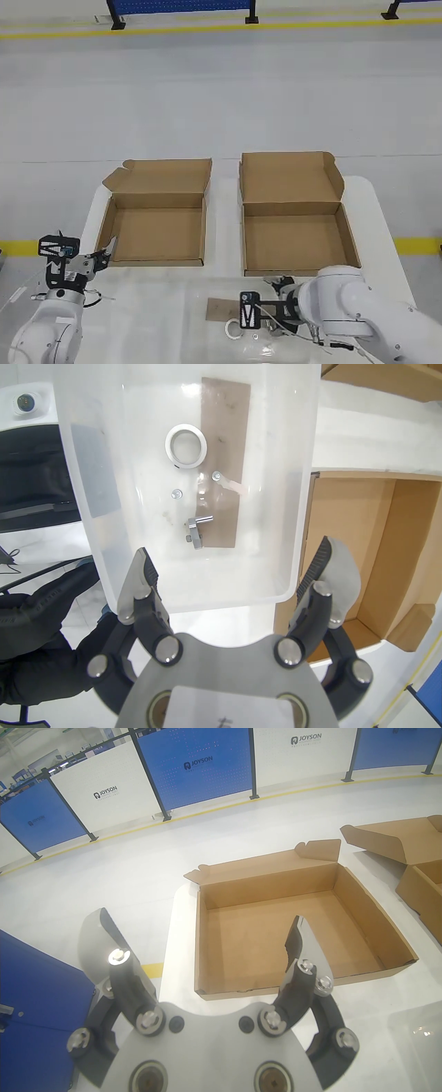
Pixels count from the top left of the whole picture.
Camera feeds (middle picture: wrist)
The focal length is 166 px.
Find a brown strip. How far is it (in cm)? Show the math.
Position in the image: (224, 432)
Edge pixels: (211, 547), (226, 380)
Size in pixels = sqrt((226 - 211)^2 + (547 - 380)^2) = 168 px
Actual size: about 21.6 cm
Depth = focal length * actual size / size in pixels = 166 * 21.6 / 168 = 21.3 cm
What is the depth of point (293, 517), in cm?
17.1
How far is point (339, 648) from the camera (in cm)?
7.2
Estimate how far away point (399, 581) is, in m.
0.283
